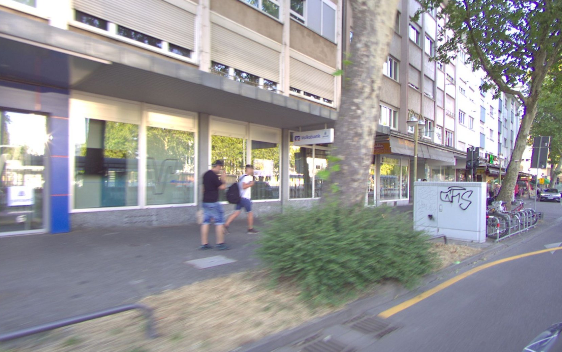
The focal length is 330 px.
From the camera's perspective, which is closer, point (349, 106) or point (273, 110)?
point (349, 106)

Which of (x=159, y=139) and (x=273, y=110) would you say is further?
(x=273, y=110)

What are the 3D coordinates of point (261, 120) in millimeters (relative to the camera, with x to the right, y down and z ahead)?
(-659, -1763, 11058)

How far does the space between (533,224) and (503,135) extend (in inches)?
1586

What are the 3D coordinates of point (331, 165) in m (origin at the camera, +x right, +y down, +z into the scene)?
(0.71, -0.14, 4.82)

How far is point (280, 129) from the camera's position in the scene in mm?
12272

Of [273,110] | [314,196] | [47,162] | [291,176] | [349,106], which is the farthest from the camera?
[291,176]

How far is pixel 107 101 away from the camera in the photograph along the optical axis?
302 inches

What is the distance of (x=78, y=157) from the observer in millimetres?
7391

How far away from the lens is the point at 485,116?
3769cm

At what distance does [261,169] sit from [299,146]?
9.46 ft

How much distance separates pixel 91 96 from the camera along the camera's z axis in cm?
735

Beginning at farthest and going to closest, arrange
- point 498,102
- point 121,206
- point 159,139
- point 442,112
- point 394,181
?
point 498,102 → point 442,112 → point 394,181 → point 159,139 → point 121,206

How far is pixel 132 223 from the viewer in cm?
804

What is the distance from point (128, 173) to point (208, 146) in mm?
2404

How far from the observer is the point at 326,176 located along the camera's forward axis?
4.86 meters

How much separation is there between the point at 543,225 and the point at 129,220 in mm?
14459

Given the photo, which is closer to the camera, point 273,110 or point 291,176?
point 273,110

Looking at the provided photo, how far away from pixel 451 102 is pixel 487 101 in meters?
13.0

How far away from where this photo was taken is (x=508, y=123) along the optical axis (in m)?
52.4

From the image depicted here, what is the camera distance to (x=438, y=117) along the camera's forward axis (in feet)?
85.9

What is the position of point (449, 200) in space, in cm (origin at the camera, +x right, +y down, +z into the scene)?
(454, 64, 921)

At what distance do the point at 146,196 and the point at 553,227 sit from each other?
558 inches
